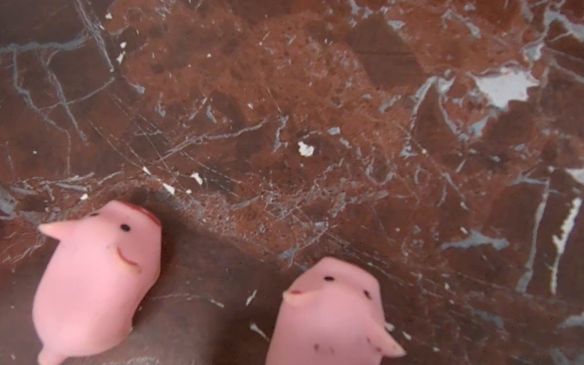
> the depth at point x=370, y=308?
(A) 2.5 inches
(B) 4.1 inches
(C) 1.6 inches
B
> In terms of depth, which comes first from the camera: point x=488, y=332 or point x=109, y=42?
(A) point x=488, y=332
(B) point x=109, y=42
A
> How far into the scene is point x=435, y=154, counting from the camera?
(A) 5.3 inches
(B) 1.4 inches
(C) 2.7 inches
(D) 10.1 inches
A
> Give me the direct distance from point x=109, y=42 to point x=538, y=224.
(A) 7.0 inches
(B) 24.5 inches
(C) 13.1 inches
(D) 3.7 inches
A
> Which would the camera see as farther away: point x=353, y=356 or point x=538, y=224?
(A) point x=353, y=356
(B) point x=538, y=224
B
